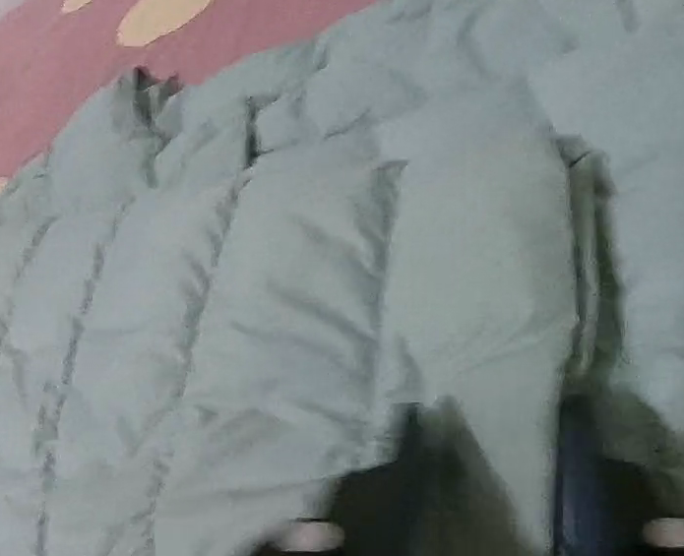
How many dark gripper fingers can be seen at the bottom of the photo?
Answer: There are two dark gripper fingers.
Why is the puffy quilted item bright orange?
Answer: It isn't orange; it's a pale grey-green.
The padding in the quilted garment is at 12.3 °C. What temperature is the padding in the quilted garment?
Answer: 12.3 °C
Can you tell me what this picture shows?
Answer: A pale grey-green quilted, puffy garment lies on a pinkish-red patterned cloth, with dark gripper parts reaching in from the bottom edge.
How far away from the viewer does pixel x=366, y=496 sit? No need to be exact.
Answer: approx. 10 cm
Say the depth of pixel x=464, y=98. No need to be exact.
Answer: approx. 18 cm
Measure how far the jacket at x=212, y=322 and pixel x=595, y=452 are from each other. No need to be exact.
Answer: approx. 13 cm
